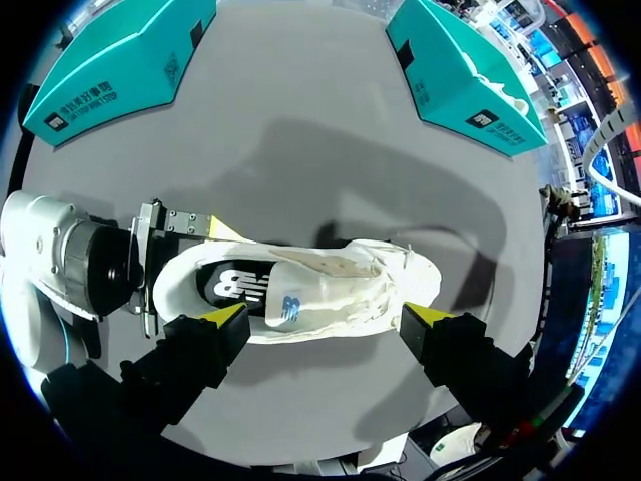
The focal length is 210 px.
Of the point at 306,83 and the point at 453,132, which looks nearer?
the point at 306,83

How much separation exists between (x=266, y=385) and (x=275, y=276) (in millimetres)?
183

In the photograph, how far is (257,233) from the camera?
230 mm

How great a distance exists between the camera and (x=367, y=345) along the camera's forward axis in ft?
0.826

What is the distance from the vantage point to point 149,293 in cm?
13.3

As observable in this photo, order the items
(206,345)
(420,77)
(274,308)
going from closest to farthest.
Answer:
(206,345), (274,308), (420,77)

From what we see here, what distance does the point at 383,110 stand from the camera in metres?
0.287

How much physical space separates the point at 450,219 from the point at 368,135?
0.186 metres

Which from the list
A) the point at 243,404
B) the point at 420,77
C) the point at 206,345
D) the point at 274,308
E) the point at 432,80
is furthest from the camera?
the point at 420,77

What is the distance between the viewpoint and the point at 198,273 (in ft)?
0.559

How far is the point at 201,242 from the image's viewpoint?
0.212 metres

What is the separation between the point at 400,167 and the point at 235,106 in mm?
245

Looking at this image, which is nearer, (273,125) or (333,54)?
(273,125)

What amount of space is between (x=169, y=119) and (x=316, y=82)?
222 millimetres

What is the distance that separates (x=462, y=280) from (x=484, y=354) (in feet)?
1.015

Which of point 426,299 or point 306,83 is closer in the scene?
point 426,299

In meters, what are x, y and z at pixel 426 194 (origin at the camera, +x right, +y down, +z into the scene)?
(0.152, -0.054, 0.293)

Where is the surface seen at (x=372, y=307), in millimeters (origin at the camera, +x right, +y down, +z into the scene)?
(39, 64, 168)

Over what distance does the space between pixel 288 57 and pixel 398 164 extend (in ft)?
0.816

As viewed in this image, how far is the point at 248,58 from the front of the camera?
0.240 metres

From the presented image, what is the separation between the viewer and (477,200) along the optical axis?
0.327 metres

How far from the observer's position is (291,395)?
0.220 meters

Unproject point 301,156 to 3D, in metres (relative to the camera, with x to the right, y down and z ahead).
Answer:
(-0.029, -0.091, 0.250)
